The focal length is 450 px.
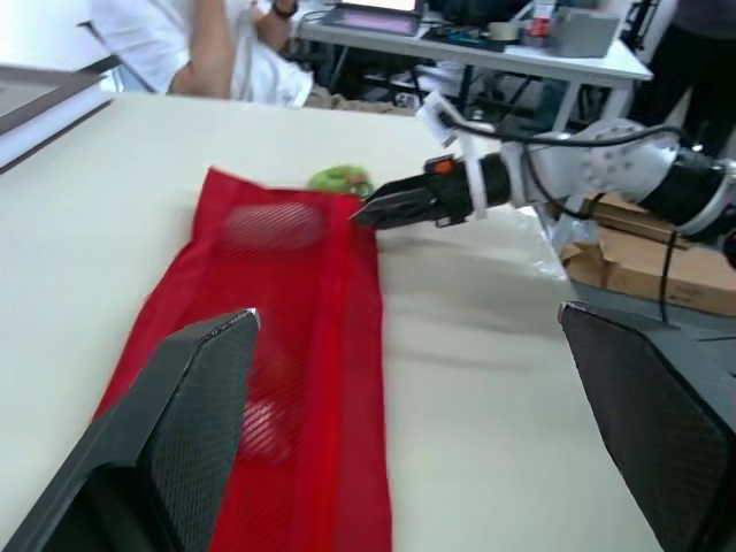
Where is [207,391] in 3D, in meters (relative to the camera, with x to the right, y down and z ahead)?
(-0.027, 0.018, 0.074)

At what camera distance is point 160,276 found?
365 mm

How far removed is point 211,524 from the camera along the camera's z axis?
73 millimetres

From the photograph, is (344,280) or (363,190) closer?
(344,280)

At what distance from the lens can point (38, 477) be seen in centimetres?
23.1

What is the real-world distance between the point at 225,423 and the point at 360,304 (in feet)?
0.872

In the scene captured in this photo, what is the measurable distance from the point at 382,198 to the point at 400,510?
0.809 feet

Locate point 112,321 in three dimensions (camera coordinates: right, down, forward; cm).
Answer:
(-18.5, 3.0, 31.9)

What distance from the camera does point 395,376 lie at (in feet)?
1.046

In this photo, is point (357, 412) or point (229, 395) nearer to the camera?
point (229, 395)

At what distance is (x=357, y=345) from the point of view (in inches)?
12.49

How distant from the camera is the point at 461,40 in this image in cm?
127.1

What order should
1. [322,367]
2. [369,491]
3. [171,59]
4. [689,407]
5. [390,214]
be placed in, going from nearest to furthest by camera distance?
1. [689,407]
2. [369,491]
3. [322,367]
4. [390,214]
5. [171,59]

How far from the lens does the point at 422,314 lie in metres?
0.368

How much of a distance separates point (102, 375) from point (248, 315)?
0.237 m

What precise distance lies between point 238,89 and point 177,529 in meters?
1.094

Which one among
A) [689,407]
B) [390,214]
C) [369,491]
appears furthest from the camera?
[390,214]

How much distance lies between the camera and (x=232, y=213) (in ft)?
1.379

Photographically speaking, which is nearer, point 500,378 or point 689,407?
point 689,407

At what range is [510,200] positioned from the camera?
1.319 ft

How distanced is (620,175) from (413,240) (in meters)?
0.185

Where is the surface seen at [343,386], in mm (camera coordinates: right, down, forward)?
(-18, 69, 290)

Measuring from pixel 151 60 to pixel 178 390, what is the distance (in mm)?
1031
